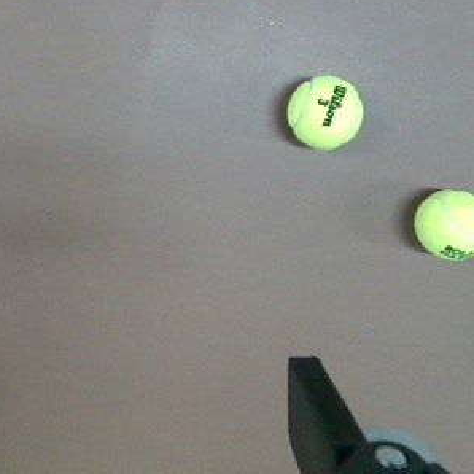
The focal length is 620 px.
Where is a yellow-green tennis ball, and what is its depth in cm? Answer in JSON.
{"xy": [326, 107], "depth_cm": 56.6}
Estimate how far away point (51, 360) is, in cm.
63.7
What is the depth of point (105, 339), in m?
0.64
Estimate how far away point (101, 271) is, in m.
0.63
